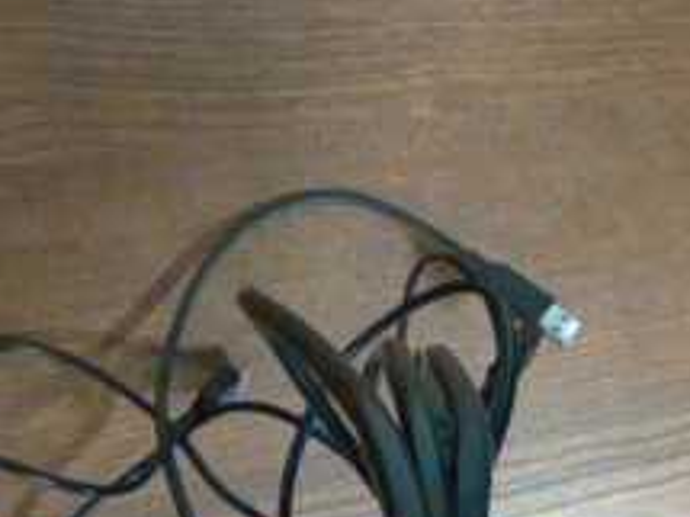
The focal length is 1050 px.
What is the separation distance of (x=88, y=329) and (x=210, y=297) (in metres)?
0.04

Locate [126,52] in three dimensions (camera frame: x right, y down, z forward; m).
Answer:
(-0.073, -0.069, 0.375)

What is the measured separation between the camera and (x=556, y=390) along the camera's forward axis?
1.383 ft

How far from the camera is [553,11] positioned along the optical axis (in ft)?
1.48

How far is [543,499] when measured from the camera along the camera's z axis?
412 mm

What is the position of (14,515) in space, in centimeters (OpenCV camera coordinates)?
(-10.4, 8.2, 33.6)

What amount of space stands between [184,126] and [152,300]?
6.2 cm

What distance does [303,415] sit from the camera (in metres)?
0.38

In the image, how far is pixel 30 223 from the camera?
0.35 metres

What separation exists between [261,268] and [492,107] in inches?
4.79

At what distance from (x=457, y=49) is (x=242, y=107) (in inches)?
3.76

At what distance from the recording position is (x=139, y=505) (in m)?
0.35

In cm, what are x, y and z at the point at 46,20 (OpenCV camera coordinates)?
(-9.7, -7.7, 36.6)

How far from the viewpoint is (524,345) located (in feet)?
1.36

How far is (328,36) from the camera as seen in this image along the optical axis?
1.333 feet

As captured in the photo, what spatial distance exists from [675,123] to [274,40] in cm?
19.0

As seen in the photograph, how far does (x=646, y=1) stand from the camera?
47.1cm

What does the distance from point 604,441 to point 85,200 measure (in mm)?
227
